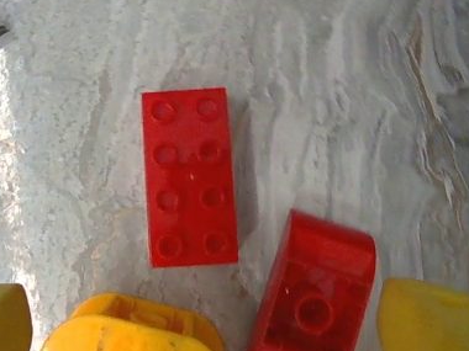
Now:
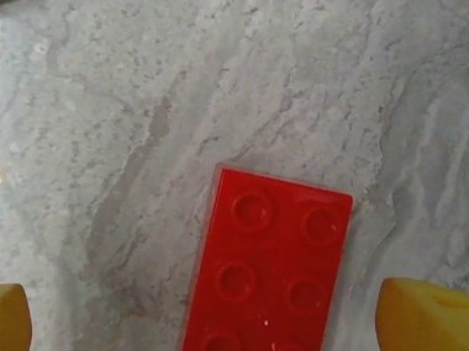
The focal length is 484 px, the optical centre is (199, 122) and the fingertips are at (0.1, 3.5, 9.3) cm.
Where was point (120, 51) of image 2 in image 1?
[68, 50]
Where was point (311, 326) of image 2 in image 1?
[220, 172]
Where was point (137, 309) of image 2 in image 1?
[122, 209]
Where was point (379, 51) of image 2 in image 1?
[231, 2]
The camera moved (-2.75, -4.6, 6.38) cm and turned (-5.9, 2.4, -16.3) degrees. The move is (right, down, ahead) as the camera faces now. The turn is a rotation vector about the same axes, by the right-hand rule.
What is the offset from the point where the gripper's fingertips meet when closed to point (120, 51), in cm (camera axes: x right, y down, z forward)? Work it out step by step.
Same point in image 1: (68, 50)
Lens distortion: small
Without the rotation = (68, 50) rotated by (5.9, -2.4, 16.3) degrees = (76, -41)
Shift in y = -41 - 51 = -92 px
Pixels from centre = -41 - 122 = -163 px
Depth = (focal length · move down - pixels from centre · move ahead) / shift = (484 · (-4.6) - (-163) · 6.38) / (-92) = (-2226.4 - (-1039.94)) / (-92) = -1186.46 / (-92) = 12.9 cm
Right of the camera = (x - centre x) · depth / focal length = (120 - 199) · 12.9 / 484 = -2.1 cm
Down from the camera = (y - centre y) · depth / focal length = (51 - 122) · 12.9 / 484 = -1.9 cm
From the fingertips = (right, down, depth) - fingertips = (-2.1, -1.9, 12.9) - (0.1, 3.5, 9.3) = (-2.2, -5.4, 3.6) cm
Between the fingers? no
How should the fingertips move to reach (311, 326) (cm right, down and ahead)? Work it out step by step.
Same point in image 1: (220, 172)
Lens distortion: small
Without the rotation = (220, 172) rotated by (5.9, -2.4, 16.3) degrees = (192, 124)
Shift in y = 124 - 326 = -202 px
Pixels from centre = 124 - 122 = 2 px
Depth = (focal length · move down - pixels from centre · move ahead) / shift = (484 · (-4.6) - 2 · 6.38) / (-202) = (-2226.4 - 12.76) / (-202) = -2239.16 / (-202) = 11.1 cm
Right of the camera = (x - centre x) · depth / focal length = (311 - 199) · 11.1 / 484 = 2.6 cm
Down from the camera = (y - centre y) · depth / focal length = (326 - 122) · 11.1 / 484 = 4.7 cm
From the fingertips = (right, down, depth) - fingertips = (2.6, 4.7, 11.1) - (0.1, 3.5, 9.3) = (2.5, 1.2, 1.8) cm
Between the fingers? no
